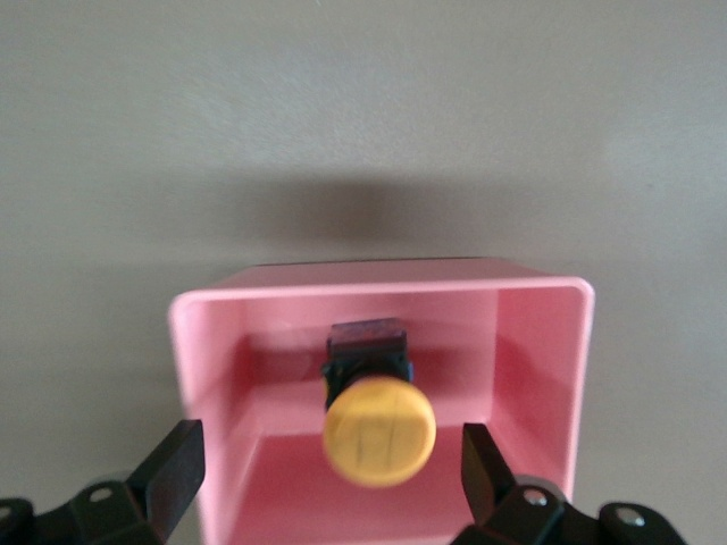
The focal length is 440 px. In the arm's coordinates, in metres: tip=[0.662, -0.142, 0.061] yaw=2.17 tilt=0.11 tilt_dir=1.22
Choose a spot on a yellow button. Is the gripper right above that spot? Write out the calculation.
Yellow button: pixel (379, 428)
Going straight down, the gripper lands at: (337, 434)
Gap right in the image ≈ 0.014 m
Gap up in the image ≈ 0.010 m
Image right, in the arm's axes = (cos(yaw), sin(yaw)) = (cos(2.17), sin(2.17)) = (-0.564, 0.826)
Image up, in the arm's axes = (-sin(yaw), cos(yaw)) = (-0.826, -0.564)
Move = gap right × image right + gap up × image up = 0.014 × (-0.564, 0.826) + 0.010 × (-0.826, -0.564) = (-0.016, 0.006) m
Goal = tip + move = (0.662, -0.142) + (-0.016, 0.006) = (0.646, -0.136) m
Distance to move = √((-0.016)² + 0.006²) = 0.017 m
Lined up (within 0.02 m)? 0.017 < 0.02, so yes
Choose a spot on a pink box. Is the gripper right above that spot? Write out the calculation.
Pink box: pixel (498, 329)
Going straight down, the gripper lands at: (337, 434)
Gap right in the image ≈ 0.084 m
Gap up in the image ≈ 0.017 m
Image right, in the arm's axes = (cos(yaw), sin(yaw)) = (cos(2.17), sin(2.17)) = (-0.564, 0.826)
Image up, in the arm's axes = (-sin(yaw), cos(yaw)) = (-0.826, -0.564)
Move = gap right × image right + gap up × image up = 0.084 × (-0.564, 0.826) + 0.017 × (-0.826, -0.564) = (-0.061, 0.060) m
Goal = tip + move = (0.662, -0.142) + (-0.061, 0.060) = (0.601, -0.082) m
Distance to move = √((-0.061)² + 0.060²) = 0.086 m
Lined up (within 0.02 m)? 0.086 ≥ 0.02, so no
